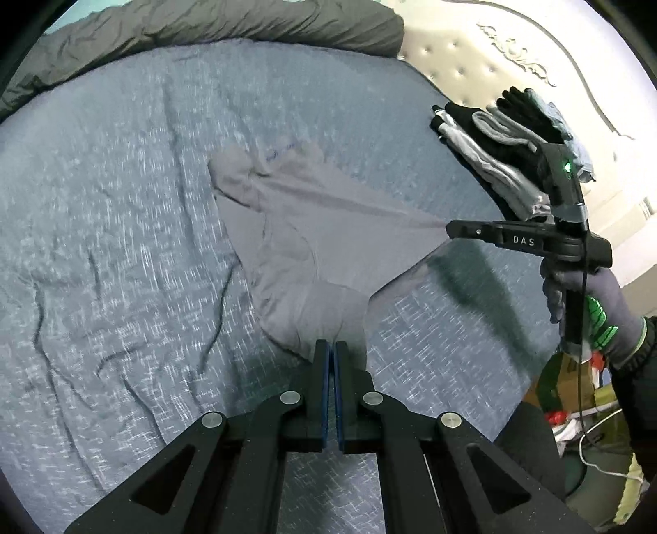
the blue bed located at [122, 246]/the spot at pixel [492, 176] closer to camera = the blue bed located at [122, 246]
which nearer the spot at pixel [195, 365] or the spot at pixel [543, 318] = the spot at pixel [195, 365]
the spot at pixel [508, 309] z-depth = 324 mm
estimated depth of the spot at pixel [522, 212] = 395 mm
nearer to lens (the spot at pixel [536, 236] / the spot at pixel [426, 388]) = the spot at pixel [536, 236]
